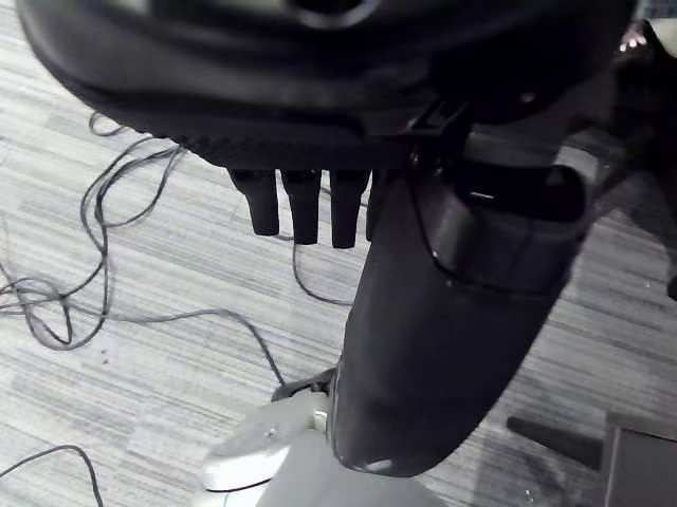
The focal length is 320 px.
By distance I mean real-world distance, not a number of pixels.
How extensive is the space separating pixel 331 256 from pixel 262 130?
540 millimetres

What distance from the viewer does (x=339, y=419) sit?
103 mm

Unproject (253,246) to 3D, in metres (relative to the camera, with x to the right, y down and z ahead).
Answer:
(-0.189, -0.038, 0.597)

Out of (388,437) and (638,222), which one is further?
(638,222)

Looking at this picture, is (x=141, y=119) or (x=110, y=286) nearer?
(x=141, y=119)

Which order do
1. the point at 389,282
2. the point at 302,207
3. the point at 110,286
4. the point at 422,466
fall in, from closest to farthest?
the point at 389,282
the point at 422,466
the point at 302,207
the point at 110,286

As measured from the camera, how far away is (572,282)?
0.608m

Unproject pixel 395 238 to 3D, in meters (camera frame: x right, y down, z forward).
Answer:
(0.009, -0.006, 0.068)

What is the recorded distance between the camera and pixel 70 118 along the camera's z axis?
25.64 inches

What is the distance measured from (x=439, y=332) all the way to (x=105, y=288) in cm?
68.6

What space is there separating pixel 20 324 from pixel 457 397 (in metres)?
0.780

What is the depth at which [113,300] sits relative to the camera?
22.45 inches

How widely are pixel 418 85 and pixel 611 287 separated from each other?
2.437ft

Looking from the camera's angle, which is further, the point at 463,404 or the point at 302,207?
the point at 302,207

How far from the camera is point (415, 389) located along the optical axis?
76 millimetres

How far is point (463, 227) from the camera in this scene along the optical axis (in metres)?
0.056

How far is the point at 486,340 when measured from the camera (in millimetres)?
62

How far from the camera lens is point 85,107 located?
66.1 cm

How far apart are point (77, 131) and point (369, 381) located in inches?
33.57

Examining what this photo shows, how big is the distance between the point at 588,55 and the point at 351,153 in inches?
1.54

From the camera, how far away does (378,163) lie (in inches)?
2.65

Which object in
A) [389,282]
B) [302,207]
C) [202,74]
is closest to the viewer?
[202,74]

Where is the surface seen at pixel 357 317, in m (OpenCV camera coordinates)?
(0.001, 0.013, 0.084)
